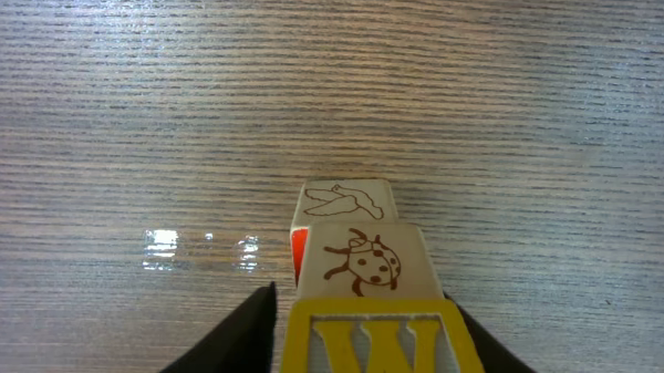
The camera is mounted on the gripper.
Input: What's the vertical misalignment between the gripper heading and the ladybird cube at [367, 260], seen in the wrist cam?
Output: Up: 0.022 metres
Input: From the jaws, how far left or right is the ladybird cube at [367, 260]?
Output: Right: 0.004 metres
